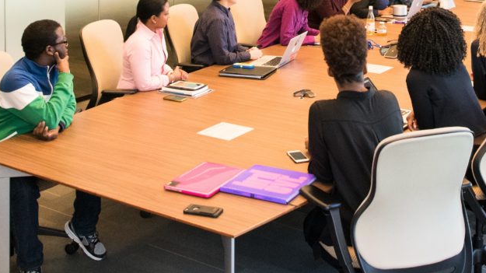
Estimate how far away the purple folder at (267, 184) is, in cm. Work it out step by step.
Edges: (220, 191), (314, 178)
True size across the line of sight ≈ 37.5 cm
Apparent size = √((314 − 220)² + (191 − 178)²) = 95 px
Focal length ≈ 780 px
Distance = focal length × true size / apparent size = 780 × 37.5 / 95 = 307.9 cm
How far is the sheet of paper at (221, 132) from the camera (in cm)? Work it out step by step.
Edges: (197, 133), (252, 129)
True size across the line of sight ≈ 26.8 cm
Apparent size = √((252 − 197)² + (133 − 129)²) = 55 px
Distance = focal length × true size / apparent size = 780 × 26.8 / 55 = 380.1 cm
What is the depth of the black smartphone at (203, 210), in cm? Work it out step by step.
Edges: (184, 208), (222, 213)
True size across the line of sight ≈ 13.9 cm
Apparent size = √((222 − 184)² + (213 − 208)²) = 38 px
Distance = focal length × true size / apparent size = 780 × 13.9 / 38 = 285.3 cm
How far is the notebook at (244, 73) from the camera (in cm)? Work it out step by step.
Edges: (219, 72), (273, 73)
True size across the line of sight ≈ 33.9 cm
Apparent size = √((273 − 219)² + (73 − 72)²) = 54 px
Distance = focal length × true size / apparent size = 780 × 33.9 / 54 = 489.7 cm
